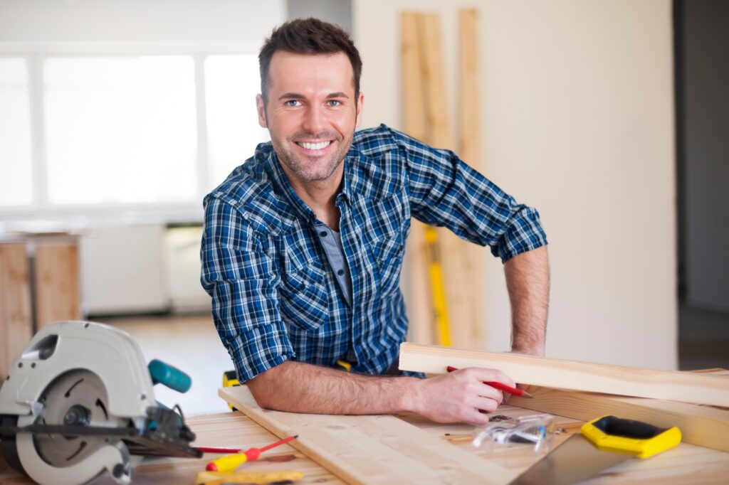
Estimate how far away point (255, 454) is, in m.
1.100
